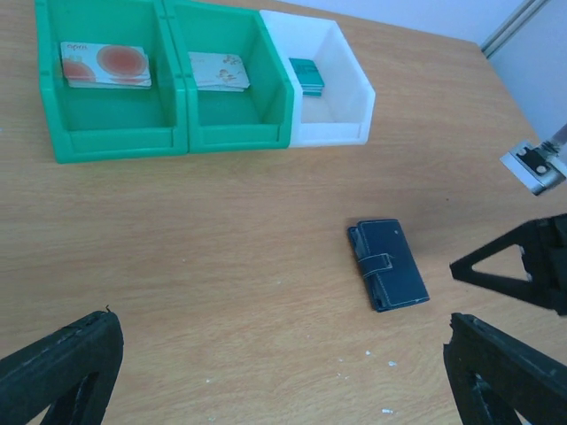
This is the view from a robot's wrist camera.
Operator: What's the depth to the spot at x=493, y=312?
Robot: 0.444 m
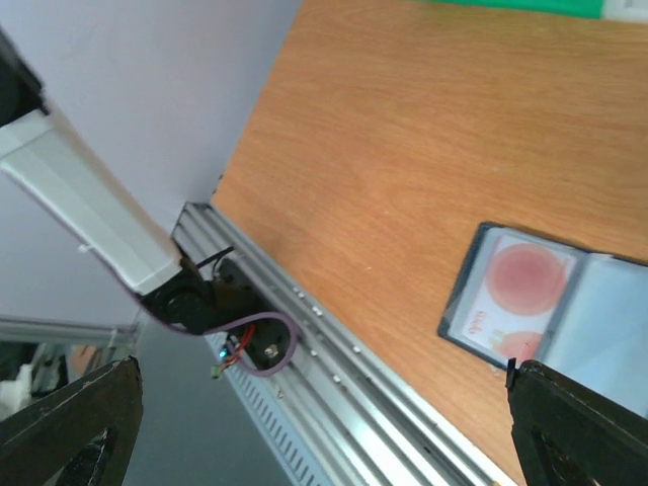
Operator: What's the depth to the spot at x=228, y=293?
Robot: 0.491 m
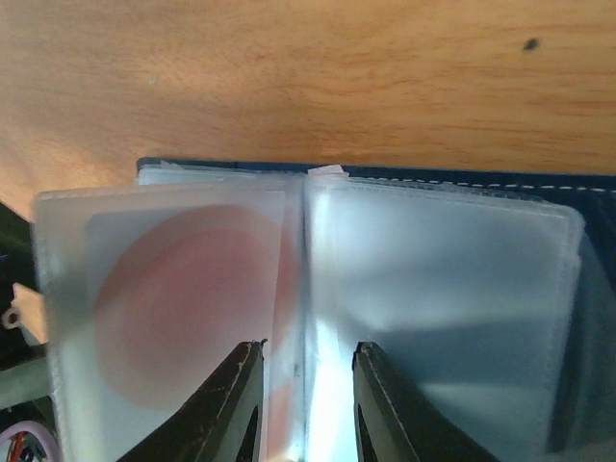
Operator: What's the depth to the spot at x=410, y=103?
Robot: 0.086 m
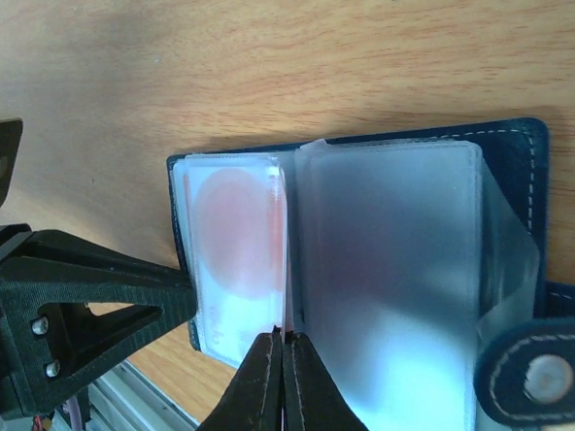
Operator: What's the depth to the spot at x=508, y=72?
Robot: 0.096 m
